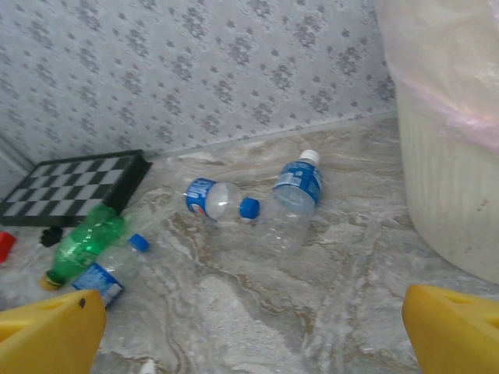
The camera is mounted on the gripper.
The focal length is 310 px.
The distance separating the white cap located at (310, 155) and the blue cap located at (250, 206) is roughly 11.8 centimetres.
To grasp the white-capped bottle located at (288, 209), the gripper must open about 6.1 centimetres.
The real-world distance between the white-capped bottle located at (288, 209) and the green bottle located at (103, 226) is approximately 31.4 centimetres.
